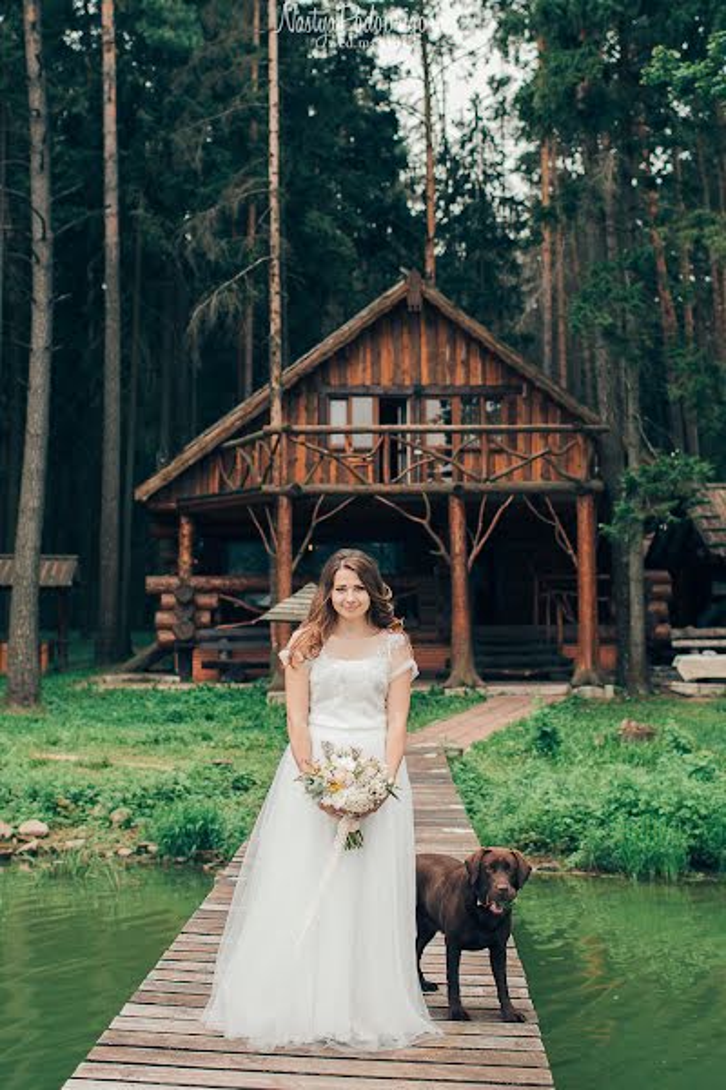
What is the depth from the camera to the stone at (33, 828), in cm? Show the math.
Edges: (17, 830), (49, 828)
Real size across the view: about 29.2 cm
Size in pixels = sqrt((49 - 17)^2 + (830 - 828)^2) = 32 px
Focal length: about 1100 px
Distance from the camera = focal length * real size / size in pixels = 1100 * 29.2 / 32 = 1003.8 cm
